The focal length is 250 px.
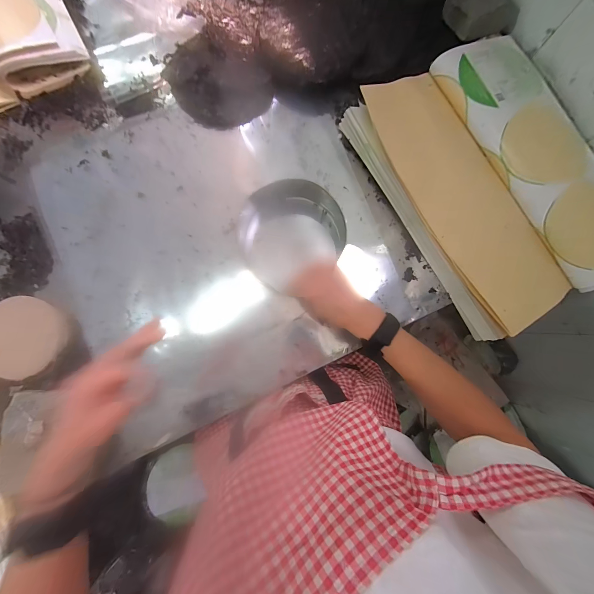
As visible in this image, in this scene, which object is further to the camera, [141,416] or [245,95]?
[245,95]

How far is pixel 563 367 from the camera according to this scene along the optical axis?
2.428ft

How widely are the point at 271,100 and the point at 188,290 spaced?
1.335ft

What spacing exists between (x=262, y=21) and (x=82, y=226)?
1.662 feet

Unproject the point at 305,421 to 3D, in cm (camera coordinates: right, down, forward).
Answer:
(0.9, 14.2, 28.8)

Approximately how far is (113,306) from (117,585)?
508 mm

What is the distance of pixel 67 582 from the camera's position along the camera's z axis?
0.238 m

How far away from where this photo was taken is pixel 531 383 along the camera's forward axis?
34.32 inches

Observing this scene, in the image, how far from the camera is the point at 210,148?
497 mm

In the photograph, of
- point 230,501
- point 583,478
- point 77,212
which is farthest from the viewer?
point 583,478

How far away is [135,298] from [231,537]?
1.310ft

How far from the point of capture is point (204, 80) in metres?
0.487

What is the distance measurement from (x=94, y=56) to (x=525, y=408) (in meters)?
1.597

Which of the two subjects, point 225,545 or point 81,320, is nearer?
point 225,545

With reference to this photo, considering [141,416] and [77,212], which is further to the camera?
[77,212]

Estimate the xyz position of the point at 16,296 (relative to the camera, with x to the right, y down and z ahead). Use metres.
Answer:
(-0.502, -0.001, 0.454)

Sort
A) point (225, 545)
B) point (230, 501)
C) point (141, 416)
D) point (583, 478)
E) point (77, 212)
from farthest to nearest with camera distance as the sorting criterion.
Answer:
point (583, 478) > point (77, 212) > point (141, 416) > point (230, 501) > point (225, 545)

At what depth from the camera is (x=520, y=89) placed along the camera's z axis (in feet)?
1.457

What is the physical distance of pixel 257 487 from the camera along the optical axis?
0.230 metres

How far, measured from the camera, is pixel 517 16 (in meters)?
0.490

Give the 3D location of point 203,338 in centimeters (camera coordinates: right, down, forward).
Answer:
(-17.0, 7.6, 46.0)

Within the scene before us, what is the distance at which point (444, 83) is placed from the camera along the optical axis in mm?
477

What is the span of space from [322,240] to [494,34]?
0.517 meters
